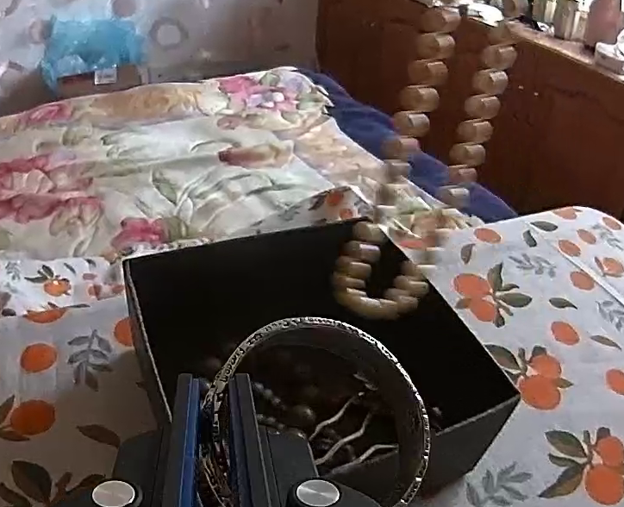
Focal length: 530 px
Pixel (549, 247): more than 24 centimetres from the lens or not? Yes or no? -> Yes.
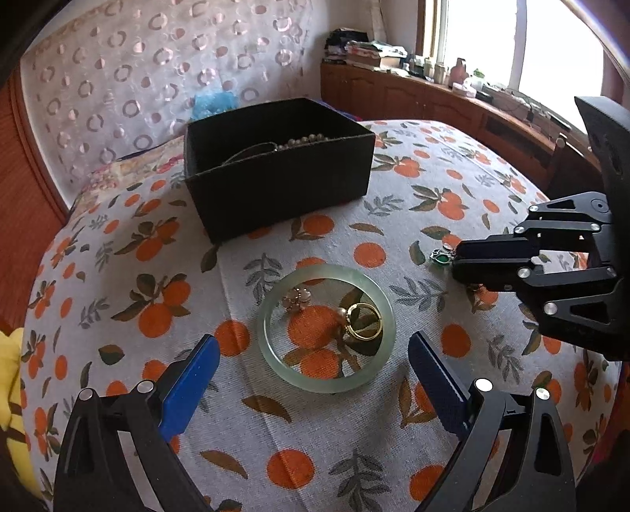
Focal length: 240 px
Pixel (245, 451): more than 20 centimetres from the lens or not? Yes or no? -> No.
